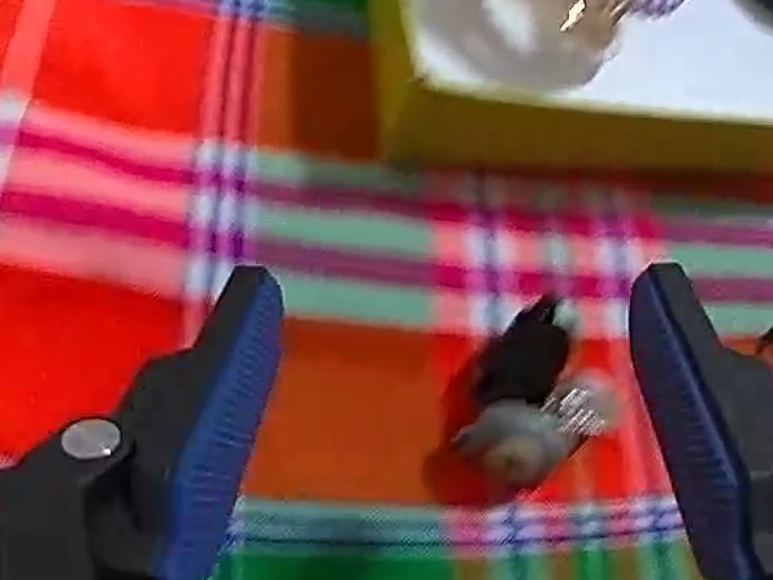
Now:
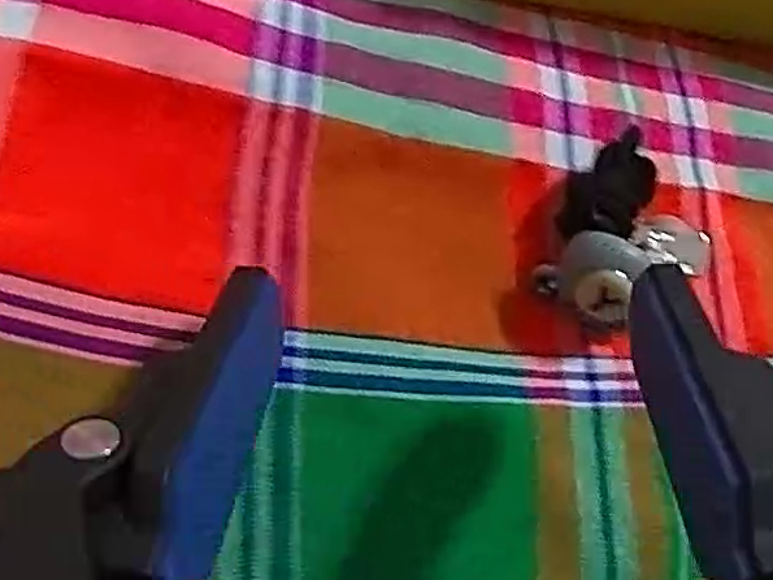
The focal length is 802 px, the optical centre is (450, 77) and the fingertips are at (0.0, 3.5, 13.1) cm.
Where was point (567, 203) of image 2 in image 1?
[485, 372]
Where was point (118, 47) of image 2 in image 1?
[67, 251]
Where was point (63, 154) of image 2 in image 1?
[25, 348]
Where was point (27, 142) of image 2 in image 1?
out of view
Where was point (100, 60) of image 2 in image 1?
[51, 266]
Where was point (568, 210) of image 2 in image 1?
[486, 378]
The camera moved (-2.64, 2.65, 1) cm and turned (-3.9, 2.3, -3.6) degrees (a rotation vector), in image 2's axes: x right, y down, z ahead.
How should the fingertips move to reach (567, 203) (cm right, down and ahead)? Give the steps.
In image 1: (485, 372)
Lens distortion: small
Corrected for the turn = (485, 372) rotated by (3.9, -2.3, 3.6) degrees = (436, 312)
Disparity in x = 436 - 567 = -131 px
Pixels from centre = 436 - 450 = -14 px
Depth = (focal length * move right - pixels from centre * move ahead) / disparity = (802 * (-2.64) - (-14) * 1) / (-131) = (-2117.28 - (-14)) / (-131) = -2103.28 / (-131) = 16.1 cm
Right of the camera = (x - centre x) * depth / focal length = (567 - 450) * 16.1 / 802 = 2.3 cm
Down from the camera = (y - centre y) * depth / focal length = (203 - 77) * 16.1 / 802 = 2.5 cm
Offset = (right, down, depth) - fingertips = (2.3, 2.5, 16.1) - (0.0, 3.5, 13.1) = (2.3, -1.0, 3.0) cm
Between the fingers? no
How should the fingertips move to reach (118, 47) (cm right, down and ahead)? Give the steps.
In image 1: (67, 251)
Lens distortion: too large to triangulate
Depth: about 14.1 cm
Right of the camera: about -6.2 cm
Down from the camera: about -0.6 cm
Offset = (right, down, depth) - fingertips = (-6.2, -0.6, 14.1) - (0.0, 3.5, 13.1) = (-6.2, -4.1, 1.0) cm
Between the fingers? no
